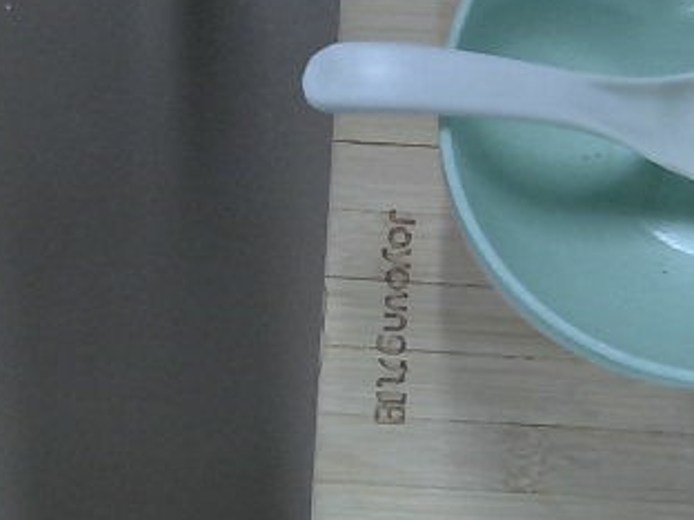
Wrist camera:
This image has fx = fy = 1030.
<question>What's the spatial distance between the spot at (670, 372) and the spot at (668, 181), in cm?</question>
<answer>approx. 7.6 cm</answer>
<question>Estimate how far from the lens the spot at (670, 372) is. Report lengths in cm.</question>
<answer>approx. 21.6 cm</answer>
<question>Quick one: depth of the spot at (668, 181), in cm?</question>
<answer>approx. 27.4 cm</answer>
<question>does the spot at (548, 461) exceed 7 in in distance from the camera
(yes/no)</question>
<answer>yes</answer>
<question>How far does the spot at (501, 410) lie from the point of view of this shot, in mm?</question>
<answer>approx. 331 mm</answer>
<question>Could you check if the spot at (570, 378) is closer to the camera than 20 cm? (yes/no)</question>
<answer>no</answer>
